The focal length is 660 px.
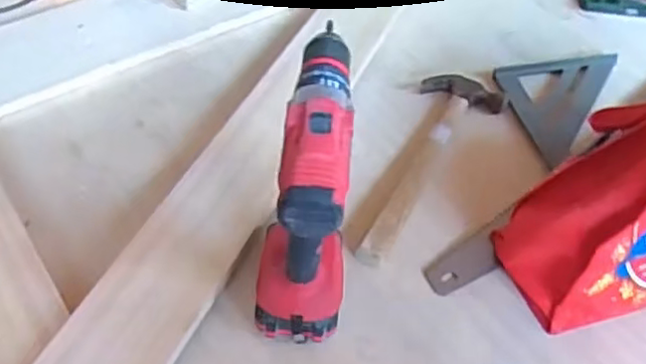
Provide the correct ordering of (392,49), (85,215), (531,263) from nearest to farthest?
(531,263), (85,215), (392,49)

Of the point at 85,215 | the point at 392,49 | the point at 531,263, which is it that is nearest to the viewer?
the point at 531,263

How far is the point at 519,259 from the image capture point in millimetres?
630

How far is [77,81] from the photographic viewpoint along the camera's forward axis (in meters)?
0.827

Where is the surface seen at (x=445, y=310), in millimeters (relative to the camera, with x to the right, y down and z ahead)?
(119, 125, 643)

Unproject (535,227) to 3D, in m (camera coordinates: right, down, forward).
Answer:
(0.192, 0.041, 0.598)

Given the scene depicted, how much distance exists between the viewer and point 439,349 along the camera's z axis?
619 mm

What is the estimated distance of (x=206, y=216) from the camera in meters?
0.668

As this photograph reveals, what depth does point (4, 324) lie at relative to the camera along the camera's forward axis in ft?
1.969

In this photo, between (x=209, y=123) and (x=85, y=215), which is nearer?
(x=85, y=215)

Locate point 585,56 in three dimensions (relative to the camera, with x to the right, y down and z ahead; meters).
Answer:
(0.353, -0.169, 0.887)

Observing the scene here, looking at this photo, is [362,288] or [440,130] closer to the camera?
[362,288]

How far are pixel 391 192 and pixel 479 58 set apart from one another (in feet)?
0.897

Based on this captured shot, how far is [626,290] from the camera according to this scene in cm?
59.6

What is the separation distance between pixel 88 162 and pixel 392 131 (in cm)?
34.5

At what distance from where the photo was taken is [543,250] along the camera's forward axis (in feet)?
1.951

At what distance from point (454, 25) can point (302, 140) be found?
19.97 inches

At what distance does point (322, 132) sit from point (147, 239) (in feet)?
0.813

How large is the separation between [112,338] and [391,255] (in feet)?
0.906

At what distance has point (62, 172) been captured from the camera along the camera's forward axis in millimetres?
719

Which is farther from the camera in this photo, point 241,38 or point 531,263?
point 241,38

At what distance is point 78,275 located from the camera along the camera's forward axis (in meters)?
0.645

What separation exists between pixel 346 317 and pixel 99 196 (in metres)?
0.298
